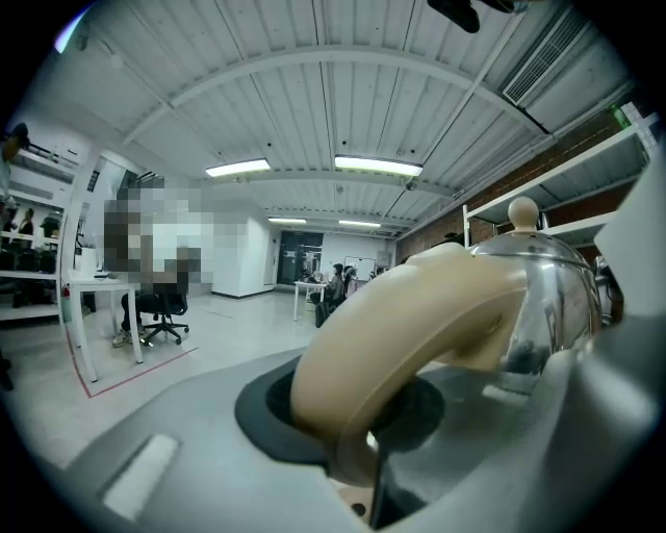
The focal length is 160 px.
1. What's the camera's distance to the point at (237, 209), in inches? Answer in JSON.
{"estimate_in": 154.3}
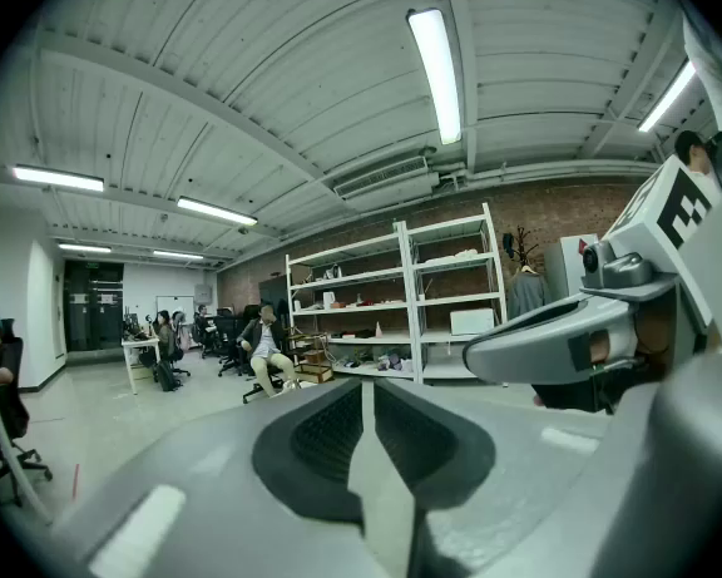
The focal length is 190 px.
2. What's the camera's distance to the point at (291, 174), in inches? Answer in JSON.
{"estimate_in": 88.0}
